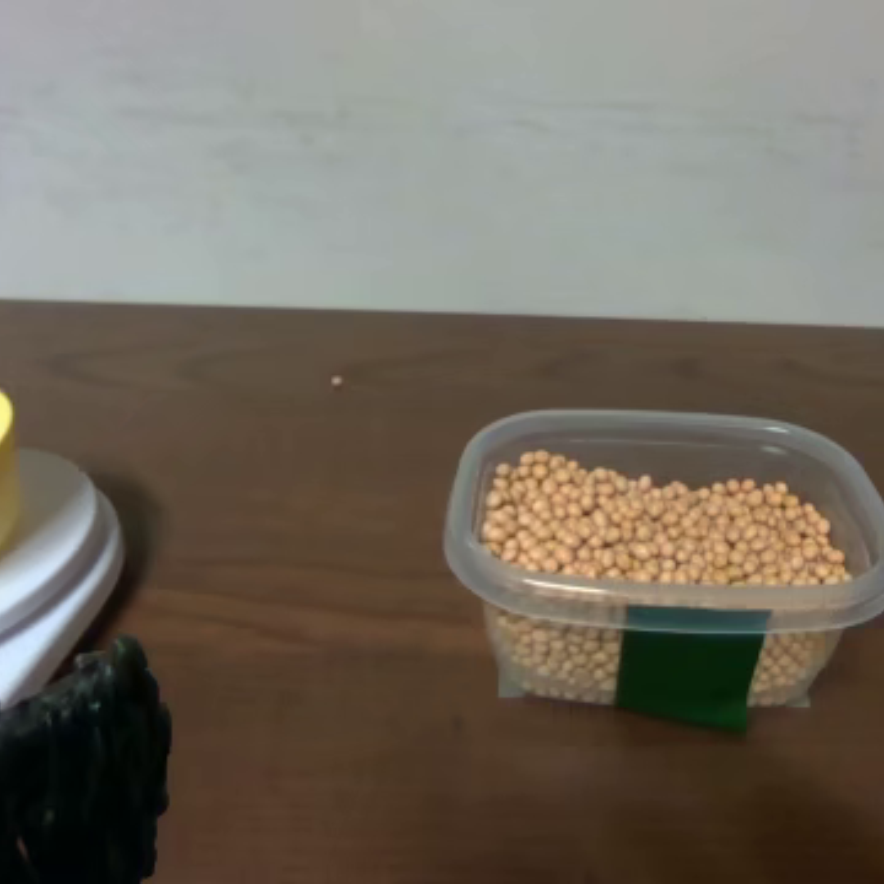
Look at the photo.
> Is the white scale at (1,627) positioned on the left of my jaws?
yes
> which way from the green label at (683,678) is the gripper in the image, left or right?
left
